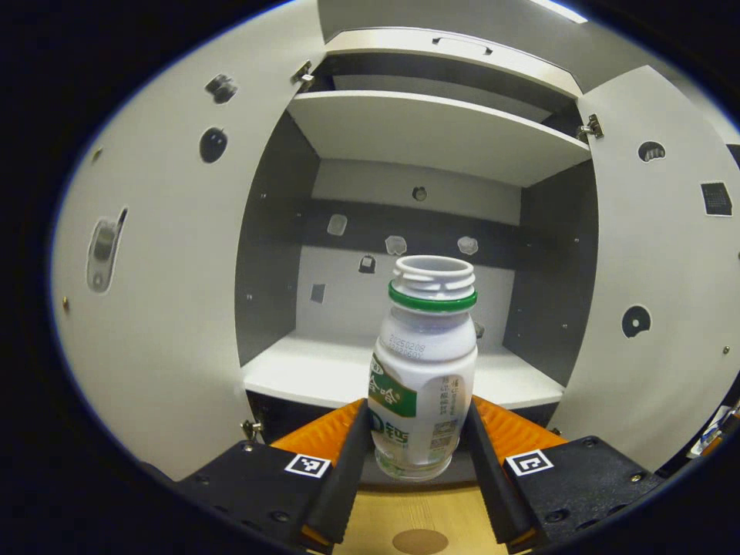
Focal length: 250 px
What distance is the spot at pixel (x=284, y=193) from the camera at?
0.384 m
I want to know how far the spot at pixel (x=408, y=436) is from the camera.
0.097 m
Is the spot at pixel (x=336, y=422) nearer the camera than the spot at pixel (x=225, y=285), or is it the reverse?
The spot at pixel (x=336, y=422)
